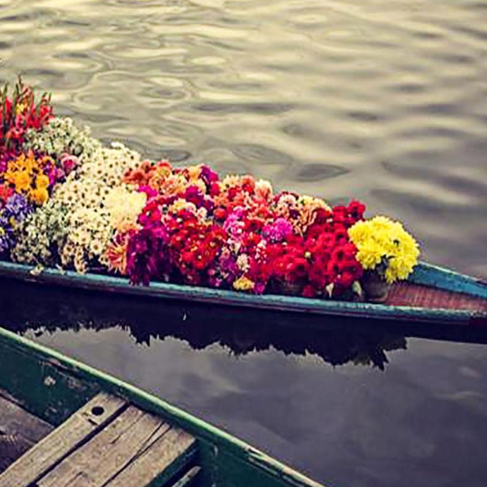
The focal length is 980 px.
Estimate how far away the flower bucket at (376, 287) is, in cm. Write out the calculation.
Edges: (376, 271), (376, 303)
True size ≈ 28.8 cm
Size in pixels = 303 - 271 = 32 px
Distance from the camera = focal length × true size / size in pixels = 980 × 28.8 / 32 = 882.0 cm
